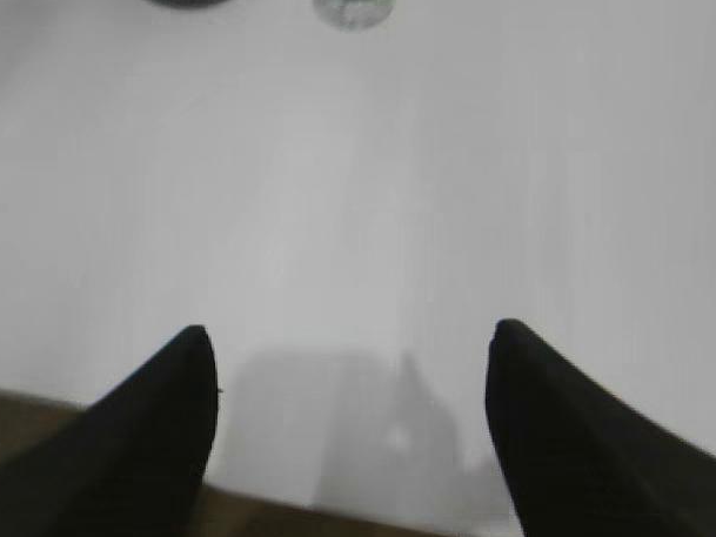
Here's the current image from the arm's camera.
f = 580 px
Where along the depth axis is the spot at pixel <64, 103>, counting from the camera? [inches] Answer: Approx. 14.6 inches.
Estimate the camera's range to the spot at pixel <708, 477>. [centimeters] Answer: Approx. 7.0 centimeters.
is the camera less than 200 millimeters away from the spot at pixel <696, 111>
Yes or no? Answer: No.
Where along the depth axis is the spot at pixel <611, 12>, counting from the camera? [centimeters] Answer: Approx. 42.7 centimeters.
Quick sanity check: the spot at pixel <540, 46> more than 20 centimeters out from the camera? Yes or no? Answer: Yes.
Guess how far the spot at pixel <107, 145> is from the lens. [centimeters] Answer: Approx. 35.6 centimeters.
